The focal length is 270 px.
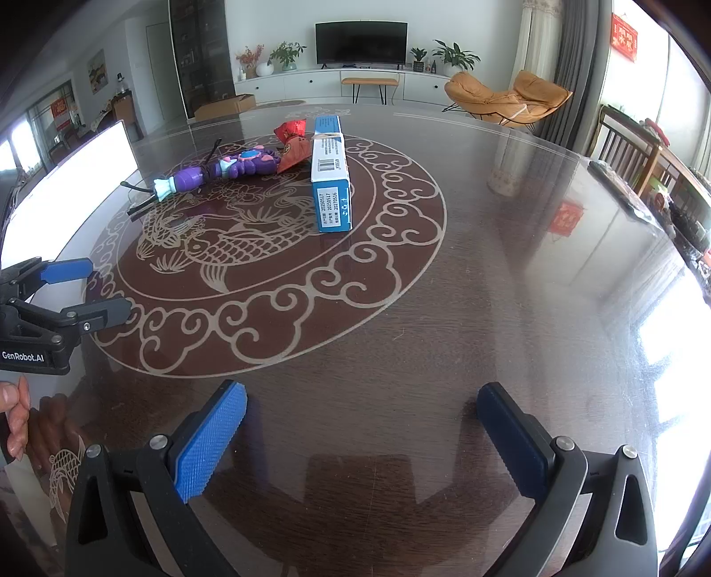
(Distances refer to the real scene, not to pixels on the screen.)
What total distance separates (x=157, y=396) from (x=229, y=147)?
0.33 meters

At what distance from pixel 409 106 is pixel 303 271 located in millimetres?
2741

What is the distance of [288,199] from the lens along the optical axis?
0.20 m

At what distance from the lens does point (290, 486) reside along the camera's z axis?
9.0 cm

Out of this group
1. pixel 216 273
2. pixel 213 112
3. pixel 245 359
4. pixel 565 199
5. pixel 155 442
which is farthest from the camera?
pixel 213 112

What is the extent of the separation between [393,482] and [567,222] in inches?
10.45

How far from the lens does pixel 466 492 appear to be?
87 mm

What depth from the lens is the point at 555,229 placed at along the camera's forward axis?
0.19 metres

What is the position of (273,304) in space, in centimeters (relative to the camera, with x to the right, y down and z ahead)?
(-4.6, 0.0, 14.3)

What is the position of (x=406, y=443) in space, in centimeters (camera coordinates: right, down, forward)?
(1.9, 5.7, 10.2)

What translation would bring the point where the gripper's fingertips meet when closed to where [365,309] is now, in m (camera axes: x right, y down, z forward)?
(0.002, -0.034, 0.012)

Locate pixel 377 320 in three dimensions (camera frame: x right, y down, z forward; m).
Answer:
(0.009, 0.008, 0.137)

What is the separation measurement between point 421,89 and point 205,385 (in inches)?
110.75

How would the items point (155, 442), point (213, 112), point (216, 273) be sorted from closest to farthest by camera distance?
point (155, 442) → point (216, 273) → point (213, 112)

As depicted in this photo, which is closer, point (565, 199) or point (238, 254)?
point (238, 254)

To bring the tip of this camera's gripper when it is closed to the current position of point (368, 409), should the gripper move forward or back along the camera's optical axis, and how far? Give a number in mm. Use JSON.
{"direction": "back", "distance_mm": 18}

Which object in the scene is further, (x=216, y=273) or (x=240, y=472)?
(x=216, y=273)

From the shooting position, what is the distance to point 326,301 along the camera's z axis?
14.5 cm

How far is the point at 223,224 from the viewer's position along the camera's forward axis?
0.616ft

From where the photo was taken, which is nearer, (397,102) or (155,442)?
(155,442)

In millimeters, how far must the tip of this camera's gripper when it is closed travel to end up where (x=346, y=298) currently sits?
44

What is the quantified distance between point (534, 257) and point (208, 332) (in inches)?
8.62

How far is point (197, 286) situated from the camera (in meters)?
0.15

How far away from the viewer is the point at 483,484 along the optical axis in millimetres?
89

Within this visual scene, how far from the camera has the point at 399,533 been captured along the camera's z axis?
0.257 feet

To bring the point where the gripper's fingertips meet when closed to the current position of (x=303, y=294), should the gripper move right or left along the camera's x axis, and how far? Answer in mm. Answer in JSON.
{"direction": "left", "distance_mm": 32}
